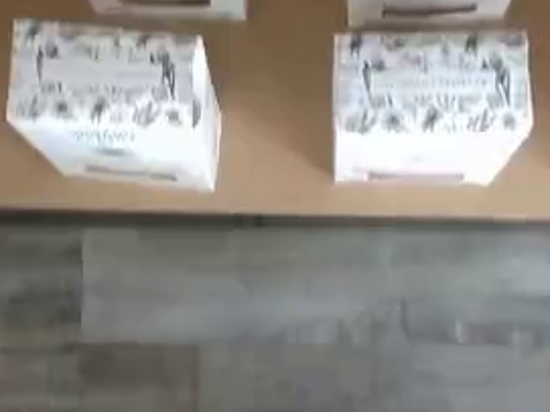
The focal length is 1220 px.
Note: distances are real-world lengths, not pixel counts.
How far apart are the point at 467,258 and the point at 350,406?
15.5 cm

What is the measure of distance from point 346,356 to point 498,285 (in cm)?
13.7

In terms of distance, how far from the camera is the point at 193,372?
99.9 centimetres

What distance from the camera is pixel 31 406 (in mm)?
1000

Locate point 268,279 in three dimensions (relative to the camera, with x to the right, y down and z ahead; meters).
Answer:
(-0.005, 0.061, 1.010)

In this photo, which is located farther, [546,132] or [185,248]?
[185,248]

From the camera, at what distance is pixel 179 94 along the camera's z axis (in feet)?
2.53

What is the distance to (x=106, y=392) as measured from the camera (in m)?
1.00

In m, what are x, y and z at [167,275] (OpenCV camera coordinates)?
(-0.090, 0.057, 1.015)

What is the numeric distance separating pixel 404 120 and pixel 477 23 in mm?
223

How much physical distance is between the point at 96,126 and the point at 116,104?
0.02 meters

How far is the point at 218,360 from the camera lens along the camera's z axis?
1000 mm

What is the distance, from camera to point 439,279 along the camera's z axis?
1004 mm

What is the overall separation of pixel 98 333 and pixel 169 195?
14.4 cm

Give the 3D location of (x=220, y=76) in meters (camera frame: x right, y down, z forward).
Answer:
(-0.043, -0.102, 0.968)

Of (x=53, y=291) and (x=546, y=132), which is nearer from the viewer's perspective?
(x=546, y=132)

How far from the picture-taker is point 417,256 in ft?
3.31

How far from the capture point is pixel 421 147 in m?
0.80

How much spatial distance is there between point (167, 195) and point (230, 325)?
0.13 meters

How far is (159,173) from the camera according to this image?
0.90 metres
